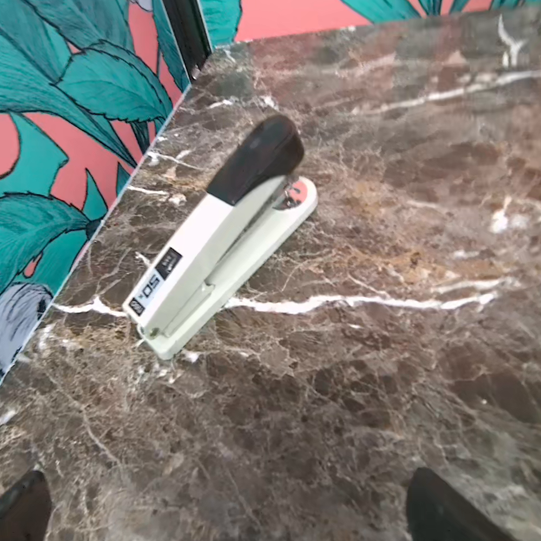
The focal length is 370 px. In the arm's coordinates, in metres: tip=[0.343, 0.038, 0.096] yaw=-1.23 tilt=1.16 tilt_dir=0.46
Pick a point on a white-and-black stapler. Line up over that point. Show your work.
White-and-black stapler: pixel (255, 204)
Going straight down, the gripper lands at: (275, 531)
Error right in the picture ~ 0.009 m, ignoring height (the point only appears left of the landing spot because of the viewpoint)
Error up in the picture ~ 0.148 m
Picture right, in the arm's axes = (cos(yaw), sin(yaw)) = (cos(-1.23), sin(-1.23)) = (0.334, -0.942)
Picture up, in the arm's axes = (-sin(yaw), cos(yaw)) = (0.942, 0.334)
Move = error right * picture right + error up * picture up = 0.009 * (0.334, -0.942) + 0.148 * (0.942, 0.334) = (0.142, 0.041) m
New position = tip + move = (0.343, 0.038) + (0.142, 0.041) = (0.485, 0.079) m
Length of the move = sqrt(0.142**2 + 0.041**2) = 0.148 m
Lined up before moving (within 0.02 m)? 0.148 >= 0.02, so no
